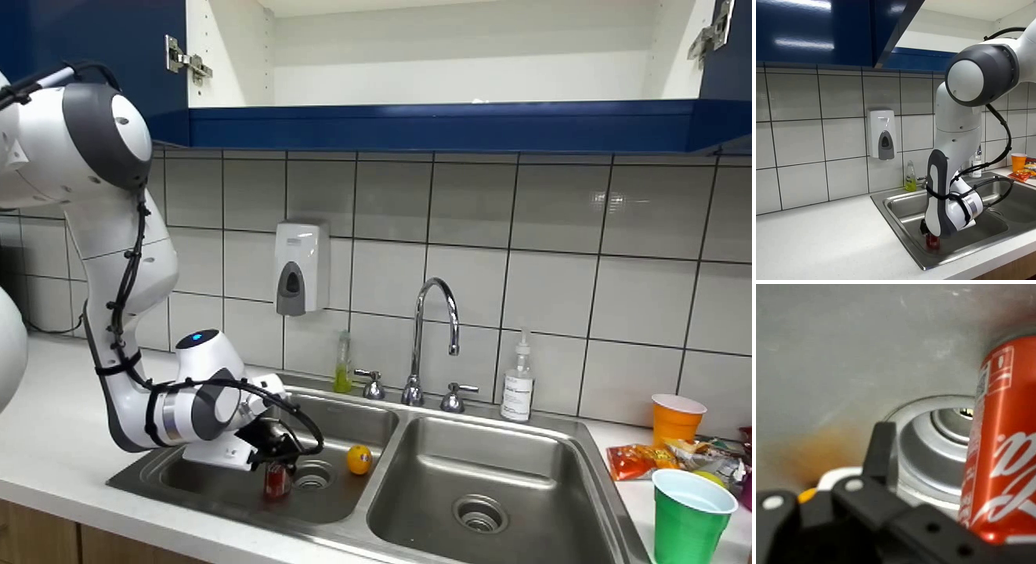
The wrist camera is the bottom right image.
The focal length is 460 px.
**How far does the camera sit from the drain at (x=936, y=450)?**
33.2 centimeters.

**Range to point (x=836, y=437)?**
29.3 centimeters.

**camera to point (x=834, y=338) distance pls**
22.8 centimeters.

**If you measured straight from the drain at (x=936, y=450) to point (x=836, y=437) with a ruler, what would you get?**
7.8 centimeters.

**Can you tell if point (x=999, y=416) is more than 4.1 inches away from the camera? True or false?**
True.

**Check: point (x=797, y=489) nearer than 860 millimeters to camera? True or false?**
True.

